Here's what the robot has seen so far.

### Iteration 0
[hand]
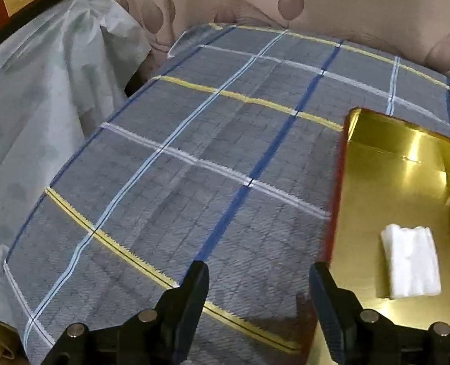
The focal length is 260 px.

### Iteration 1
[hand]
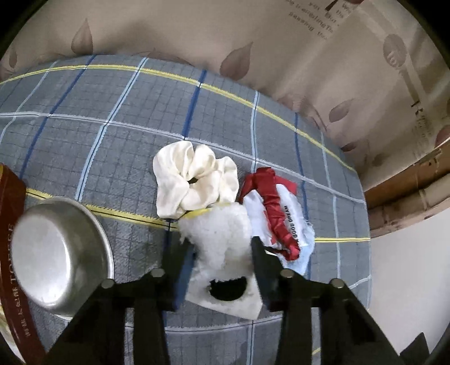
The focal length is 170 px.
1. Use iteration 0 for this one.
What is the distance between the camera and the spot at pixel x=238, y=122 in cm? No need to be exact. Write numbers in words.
twenty-seven centimetres
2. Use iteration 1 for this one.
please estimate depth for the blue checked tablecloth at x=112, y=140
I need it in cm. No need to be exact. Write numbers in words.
sixteen centimetres
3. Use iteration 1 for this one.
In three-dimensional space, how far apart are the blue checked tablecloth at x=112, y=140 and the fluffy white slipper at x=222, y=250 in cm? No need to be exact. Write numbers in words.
seventeen centimetres
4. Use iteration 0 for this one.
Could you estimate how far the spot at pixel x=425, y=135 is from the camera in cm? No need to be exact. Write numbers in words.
nineteen centimetres
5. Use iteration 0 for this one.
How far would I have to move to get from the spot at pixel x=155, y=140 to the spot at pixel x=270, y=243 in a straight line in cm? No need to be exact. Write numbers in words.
seventeen centimetres
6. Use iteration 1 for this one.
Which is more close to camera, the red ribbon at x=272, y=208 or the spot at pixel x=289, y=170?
the red ribbon at x=272, y=208
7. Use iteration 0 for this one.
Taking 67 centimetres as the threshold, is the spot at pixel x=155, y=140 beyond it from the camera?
no
